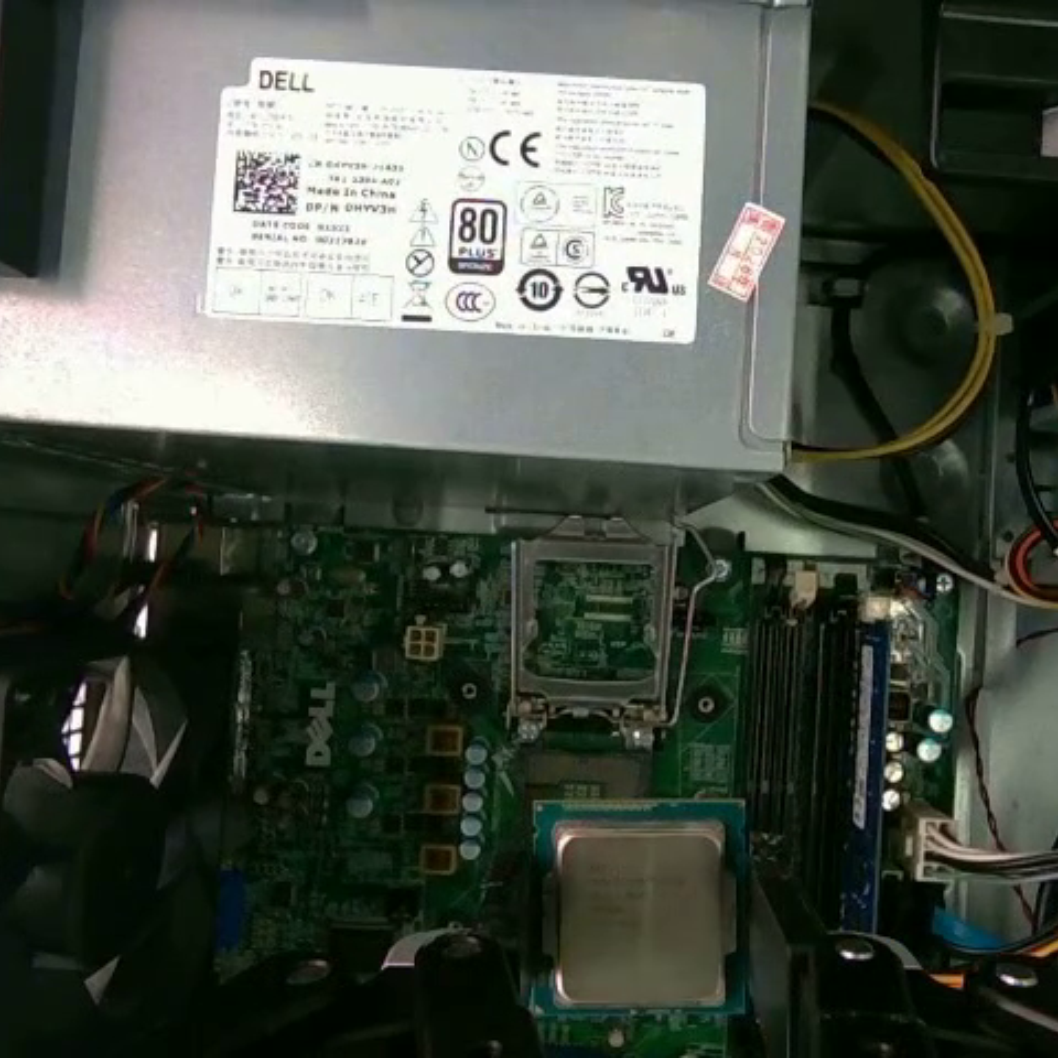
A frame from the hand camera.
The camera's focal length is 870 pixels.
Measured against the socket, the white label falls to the left in the image.
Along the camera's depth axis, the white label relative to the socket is closer.
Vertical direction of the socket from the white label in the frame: down
